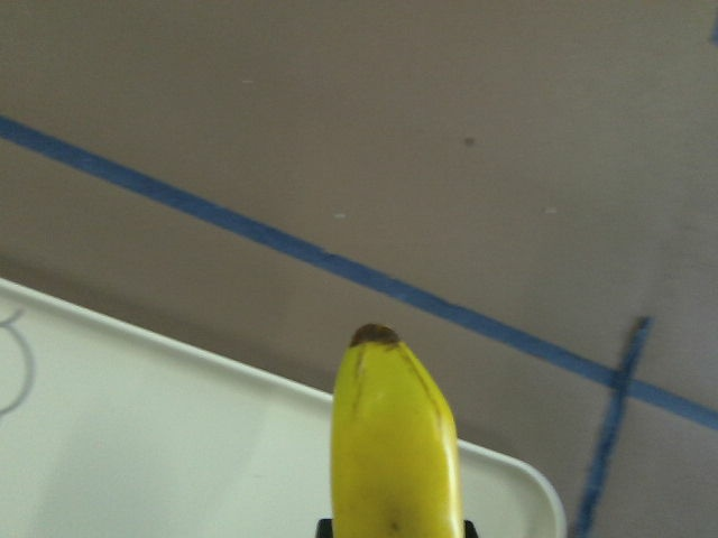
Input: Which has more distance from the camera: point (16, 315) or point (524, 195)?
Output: It would be point (524, 195).
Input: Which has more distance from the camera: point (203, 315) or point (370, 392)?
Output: It would be point (203, 315).
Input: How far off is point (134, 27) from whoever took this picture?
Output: Depth: 0.25 m.
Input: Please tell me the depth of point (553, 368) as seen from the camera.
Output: Its depth is about 0.27 m.
